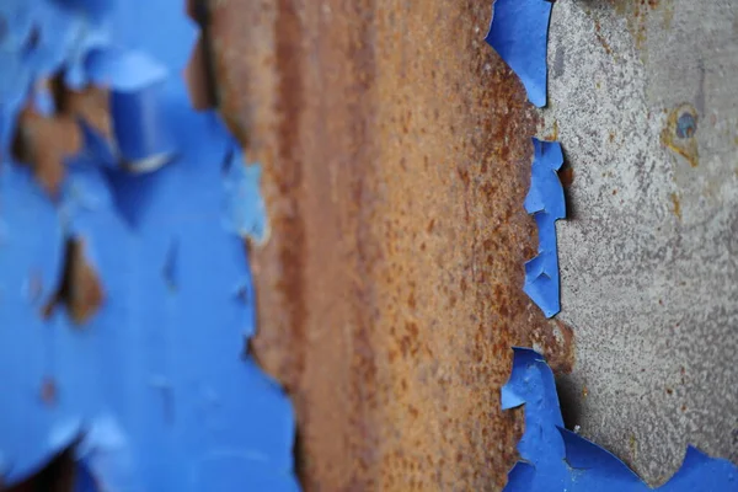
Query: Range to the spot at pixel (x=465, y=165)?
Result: 30 cm.
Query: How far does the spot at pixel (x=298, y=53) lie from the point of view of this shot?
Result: 35 cm.
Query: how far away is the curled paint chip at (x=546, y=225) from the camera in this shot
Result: 28 cm.
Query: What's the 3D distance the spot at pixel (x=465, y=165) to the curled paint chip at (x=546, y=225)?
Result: 3 cm.
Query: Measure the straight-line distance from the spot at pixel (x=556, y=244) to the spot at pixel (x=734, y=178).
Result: 5 cm.
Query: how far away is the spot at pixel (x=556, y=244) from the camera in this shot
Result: 28 cm.
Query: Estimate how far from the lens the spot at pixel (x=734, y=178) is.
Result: 24 cm.
